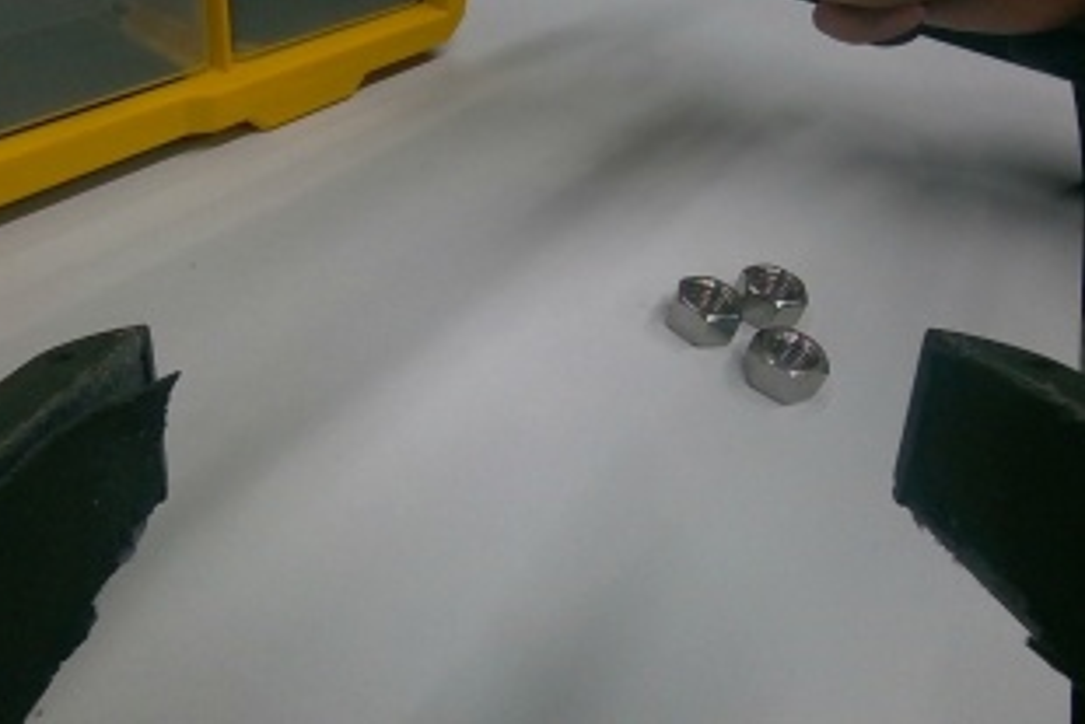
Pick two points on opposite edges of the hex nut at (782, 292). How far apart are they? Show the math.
True size ≈ 2.3 cm
Endpoints: (742, 299), (808, 289)
Size in the image = sqrt((808 - 742)^2 + (299 - 289)^2) = 67 px
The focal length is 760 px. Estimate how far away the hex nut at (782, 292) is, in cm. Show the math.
Distance = focal length * true size / size in the image = 760 * 2.3 / 67 = 26.1 cm
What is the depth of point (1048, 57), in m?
0.318
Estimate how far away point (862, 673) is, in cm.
16.8
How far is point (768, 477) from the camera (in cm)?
20.6
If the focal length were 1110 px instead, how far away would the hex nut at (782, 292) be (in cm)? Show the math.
Distance = focal length * true size / size in the image = 1110 * 2.3 / 67 = 38.1 cm
